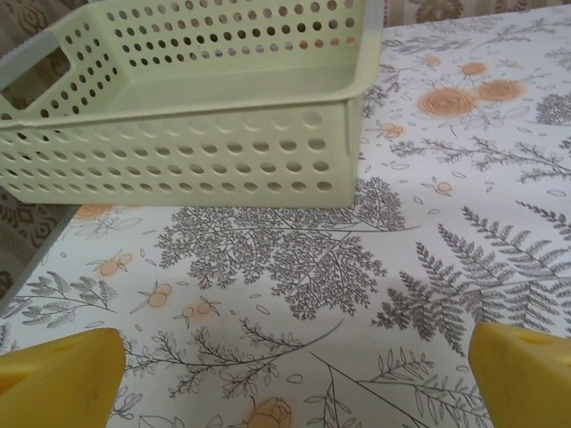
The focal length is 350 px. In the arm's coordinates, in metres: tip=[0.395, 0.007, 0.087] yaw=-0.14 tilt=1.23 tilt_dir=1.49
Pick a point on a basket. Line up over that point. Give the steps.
Basket: at (251, 142)
Going straight down, the gripper lands at: (324, 414)
Gap right in the image: about -0.023 m
Gap up in the image: about 0.113 m
Image right, in the arm's axes = (cos(yaw), sin(yaw)) = (cos(-0.14), sin(-0.14)) = (0.990, -0.140)
Image up, in the arm's axes = (-sin(yaw), cos(yaw)) = (0.140, 0.990)
Move = gap right * image right + gap up * image up = -0.023 * (0.990, -0.140) + 0.113 * (0.140, 0.990) = (-0.007, 0.115) m
Goal = tip + move = (0.395, 0.007) + (-0.007, 0.115) = (0.388, 0.122) m
Length of the move = sqrt((-0.007)^2 + 0.115^2) = 0.115 m
Lined up to begin with (within 0.02 m)? 0.115 >= 0.02, so no
